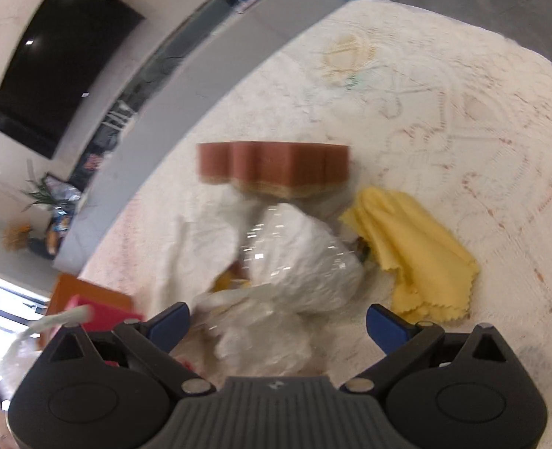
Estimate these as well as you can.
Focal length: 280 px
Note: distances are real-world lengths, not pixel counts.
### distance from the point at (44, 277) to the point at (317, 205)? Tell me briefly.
~286.7cm

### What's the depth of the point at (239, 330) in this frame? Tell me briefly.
Approximately 11.9cm.

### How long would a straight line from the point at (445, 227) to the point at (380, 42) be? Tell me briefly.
Around 22.4cm.

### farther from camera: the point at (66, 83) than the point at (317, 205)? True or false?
true

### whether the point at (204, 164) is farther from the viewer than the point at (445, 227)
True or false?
true

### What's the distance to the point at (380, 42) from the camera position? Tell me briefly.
Depth: 23.9cm.

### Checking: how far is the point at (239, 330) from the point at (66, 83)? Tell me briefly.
Approximately 187.2cm.

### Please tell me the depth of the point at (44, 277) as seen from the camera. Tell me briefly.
Close to 192.4cm.

